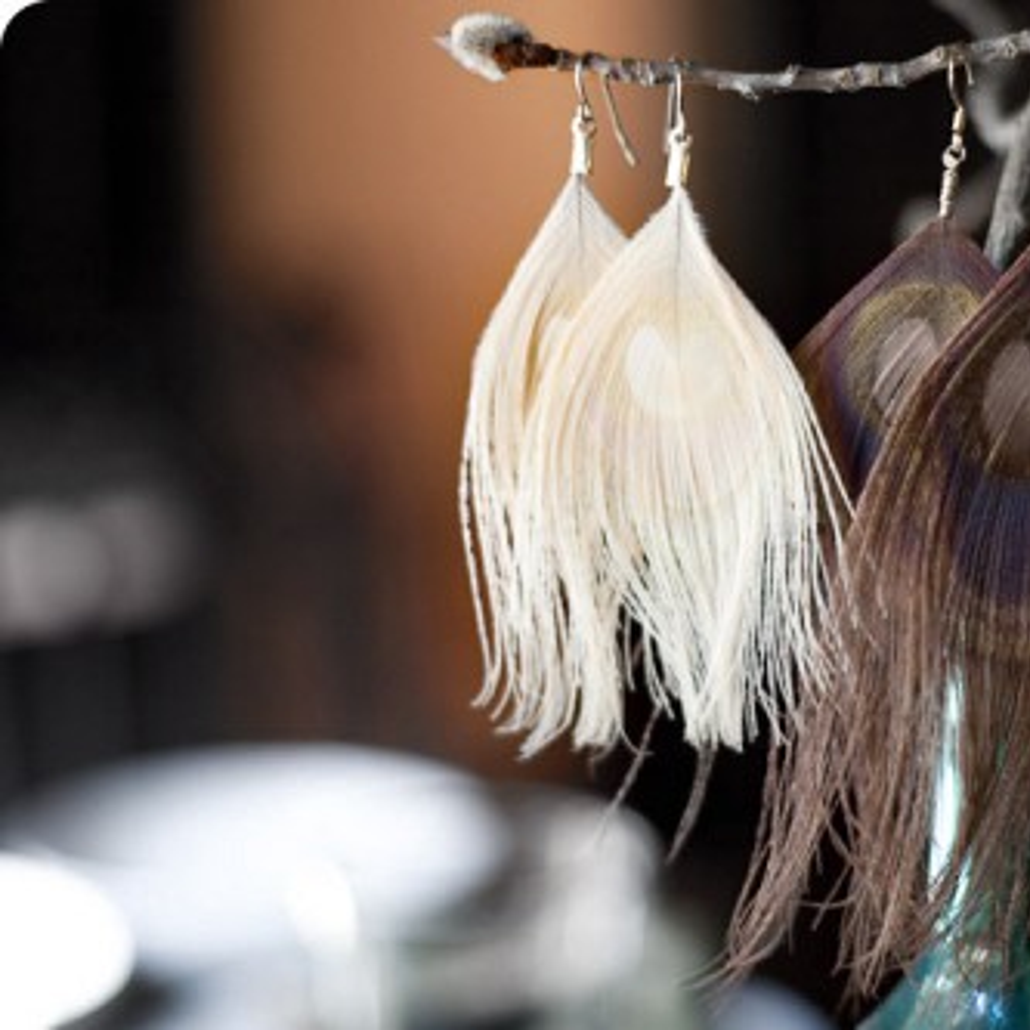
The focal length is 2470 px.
What is the distance between the camera and the cream feather earring at (499, 446), in cm? Leave out the unit.
31.0
what depth is the peacock feather earring at (1022, 678) at
(Unit: cm) Leave out the unit.
27.8
Pick the farther one: the silver ear wire at (954, 140) or the spot at pixel (100, 94).
spot at pixel (100, 94)
What's the z-distance of the spot at pixel (91, 592) from the camera, in cm? Leave out the unit.
35.3
how far away is the spot at pixel (317, 669) from the camera in this shot
(Unit: cm) Leave out the unit.
35.3
Find the depth of the spot at pixel (666, 821). (Unit: cm) Leave out the unit.
34.9
